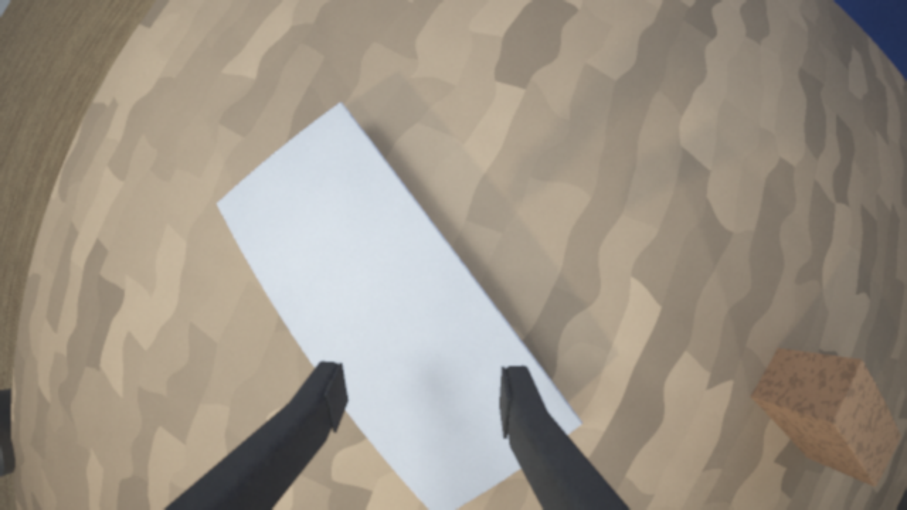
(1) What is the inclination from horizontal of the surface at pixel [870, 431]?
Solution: Around 0°
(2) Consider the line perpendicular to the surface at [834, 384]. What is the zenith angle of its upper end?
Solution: Around 90°
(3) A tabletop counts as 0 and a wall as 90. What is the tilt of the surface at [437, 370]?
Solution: Around 0°
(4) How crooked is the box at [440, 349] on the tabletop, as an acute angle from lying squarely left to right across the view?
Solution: Around 53°
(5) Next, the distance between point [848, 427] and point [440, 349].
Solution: Around 7.7 in
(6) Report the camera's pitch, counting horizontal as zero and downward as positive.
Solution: Around 84°
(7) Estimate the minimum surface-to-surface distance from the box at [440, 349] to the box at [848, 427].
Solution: Around 4.5 in
